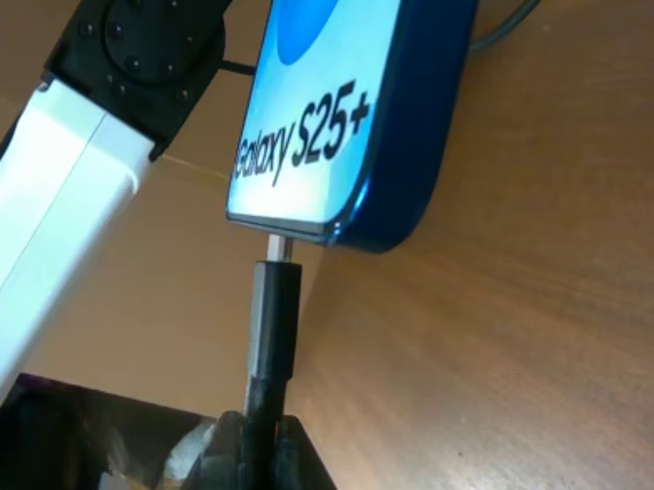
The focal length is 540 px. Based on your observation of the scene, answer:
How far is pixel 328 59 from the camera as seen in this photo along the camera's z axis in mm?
72

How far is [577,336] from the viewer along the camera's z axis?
1.391ft

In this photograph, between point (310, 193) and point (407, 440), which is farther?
point (407, 440)

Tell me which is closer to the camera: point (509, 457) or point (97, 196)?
point (97, 196)

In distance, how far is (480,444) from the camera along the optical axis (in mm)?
479

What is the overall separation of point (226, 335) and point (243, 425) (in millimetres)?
858

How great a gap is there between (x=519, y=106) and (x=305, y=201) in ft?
1.816

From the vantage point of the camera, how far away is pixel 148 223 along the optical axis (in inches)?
33.30

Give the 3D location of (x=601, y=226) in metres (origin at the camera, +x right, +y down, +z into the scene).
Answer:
(0.207, -0.014, 0.435)

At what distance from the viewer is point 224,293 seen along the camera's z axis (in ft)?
2.970

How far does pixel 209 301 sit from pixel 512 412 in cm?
56.2

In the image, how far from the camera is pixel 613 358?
1.286 ft

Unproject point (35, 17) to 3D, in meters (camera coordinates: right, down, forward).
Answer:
(-0.429, -0.336, 0.753)

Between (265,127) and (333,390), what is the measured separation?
2.270 ft

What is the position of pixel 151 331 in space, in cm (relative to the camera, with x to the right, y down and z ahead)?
(-29.2, 14.4, 87.6)

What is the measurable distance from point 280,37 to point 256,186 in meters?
0.033

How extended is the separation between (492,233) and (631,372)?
19.8 cm

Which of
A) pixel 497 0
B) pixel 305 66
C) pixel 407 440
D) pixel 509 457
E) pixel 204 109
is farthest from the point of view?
pixel 204 109

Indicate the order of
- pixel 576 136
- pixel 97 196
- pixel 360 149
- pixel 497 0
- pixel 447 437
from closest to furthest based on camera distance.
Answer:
1. pixel 360 149
2. pixel 97 196
3. pixel 576 136
4. pixel 447 437
5. pixel 497 0

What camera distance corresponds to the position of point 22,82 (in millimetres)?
761

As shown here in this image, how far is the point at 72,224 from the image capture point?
0.234 metres

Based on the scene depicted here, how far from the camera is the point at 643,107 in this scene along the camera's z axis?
1.416ft

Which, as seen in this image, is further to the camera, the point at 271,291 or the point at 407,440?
the point at 407,440
